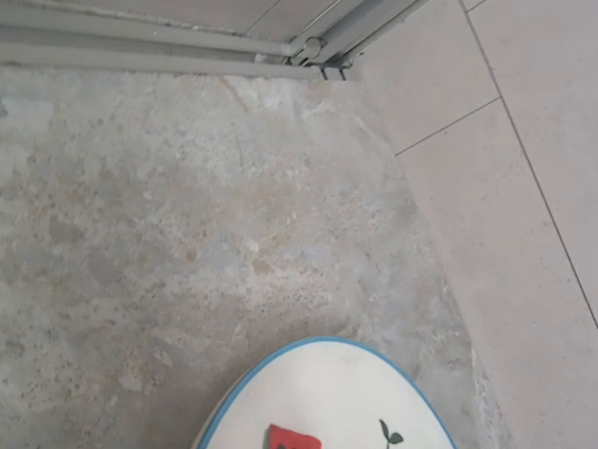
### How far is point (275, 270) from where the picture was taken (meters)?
about 0.244 m

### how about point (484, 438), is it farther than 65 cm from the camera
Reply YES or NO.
NO

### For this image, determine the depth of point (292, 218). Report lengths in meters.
about 0.270 m

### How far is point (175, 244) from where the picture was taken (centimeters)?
about 20.1 cm

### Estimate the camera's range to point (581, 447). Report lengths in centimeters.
about 40.8 cm

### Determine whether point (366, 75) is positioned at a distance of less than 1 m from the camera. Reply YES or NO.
YES

